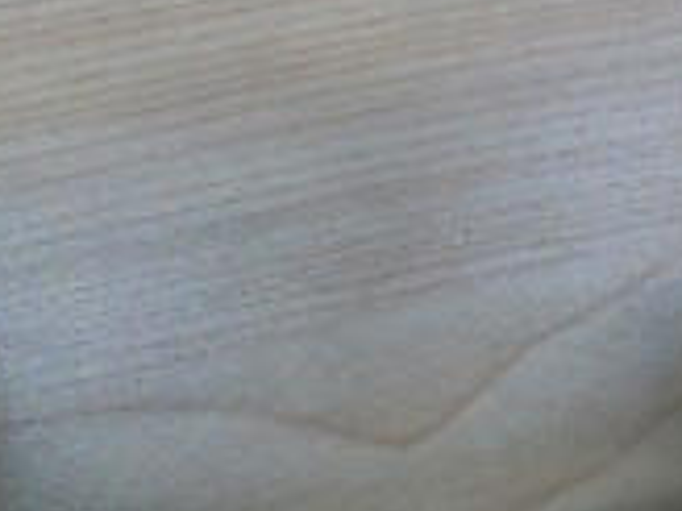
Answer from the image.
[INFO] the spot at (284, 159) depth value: 98 mm
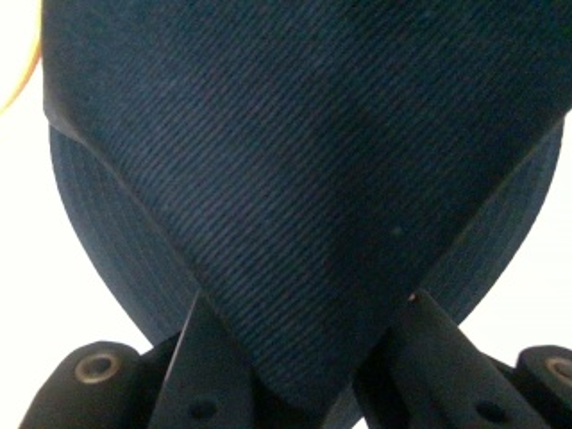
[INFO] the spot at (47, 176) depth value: 196 mm
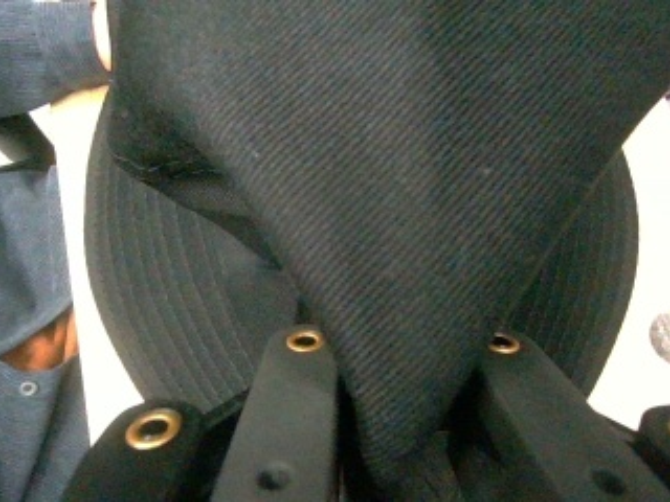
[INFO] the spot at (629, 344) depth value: 407 mm
